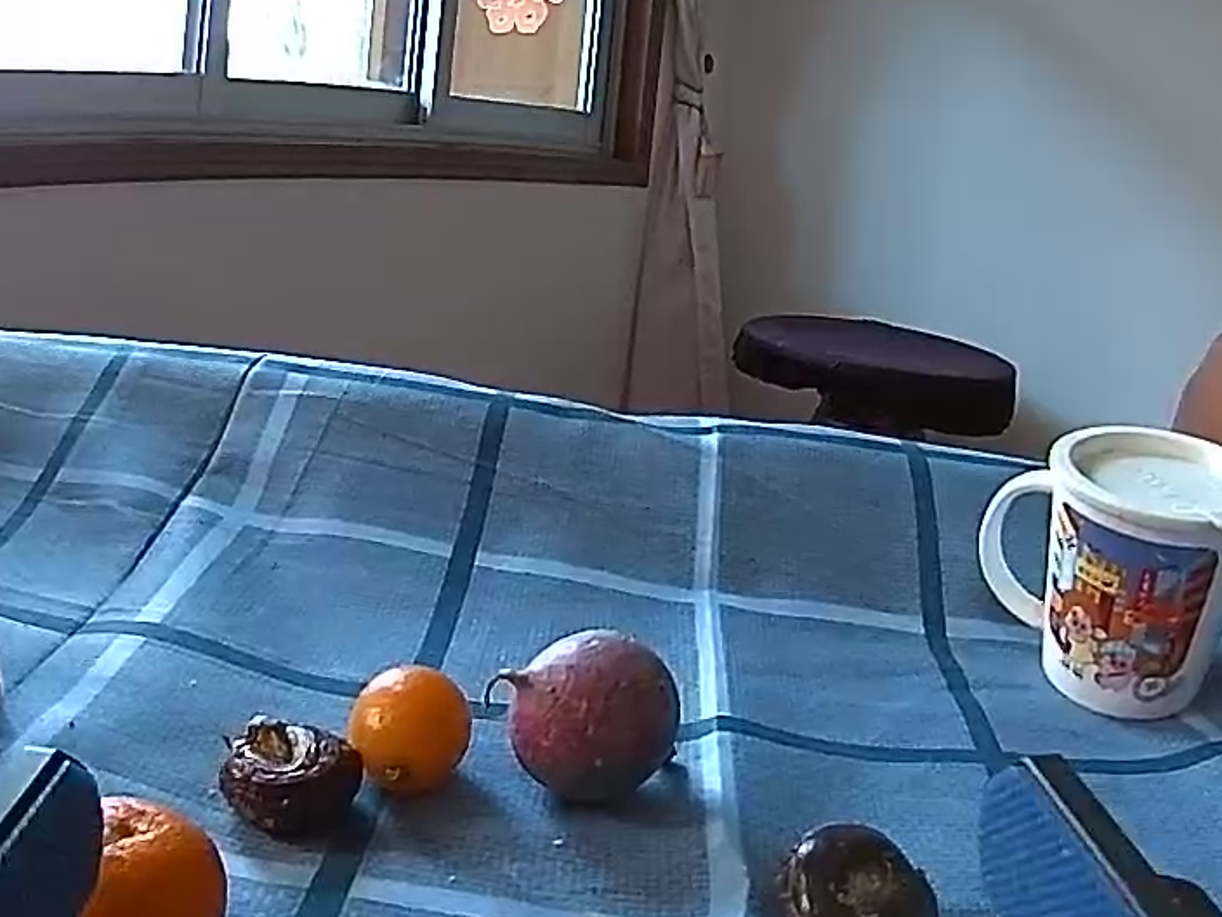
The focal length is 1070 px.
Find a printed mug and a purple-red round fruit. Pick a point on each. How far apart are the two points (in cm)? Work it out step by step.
Printed mug: pixel (1155, 513), depth ≈ 34.0 cm
Purple-red round fruit: pixel (596, 700), depth ≈ 29.3 cm
Gap in the image plane ≈ 21.3 cm
Depth gap = 34.0 − 29.3 = 4.7 cm
Total distance = √(gap in the image plane² + depth gap²) = √(21.3² + 4.7²) = 21.8 cm
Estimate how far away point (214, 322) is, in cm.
160.0
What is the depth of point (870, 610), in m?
0.445
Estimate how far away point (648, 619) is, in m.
0.427
